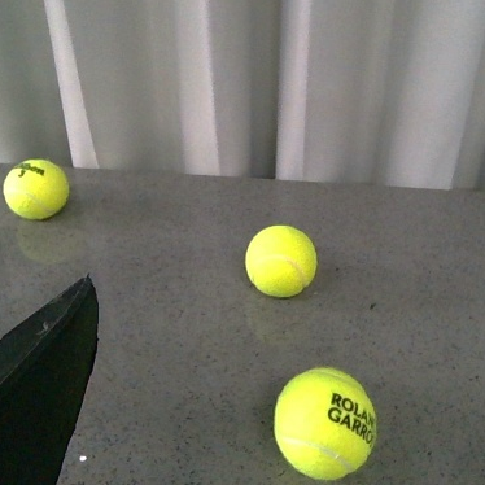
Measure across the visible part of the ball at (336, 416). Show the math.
Real size: about 6.6 cm
Endpoints: (278, 446), (370, 400)
Apparent size = sqrt((370 - 278)^2 + (446 - 400)^2) = 103 px
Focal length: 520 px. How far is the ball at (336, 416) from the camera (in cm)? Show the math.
Distance from the camera = focal length * real size / apparent size = 520 * 6.6 / 103 = 33.3 cm
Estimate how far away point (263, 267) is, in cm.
47.3
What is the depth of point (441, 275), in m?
0.535
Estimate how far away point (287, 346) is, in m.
0.445
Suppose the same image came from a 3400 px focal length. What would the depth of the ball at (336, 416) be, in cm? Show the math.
Distance from the camera = focal length * real size / apparent size = 3400 * 6.6 / 103 = 217.9 cm
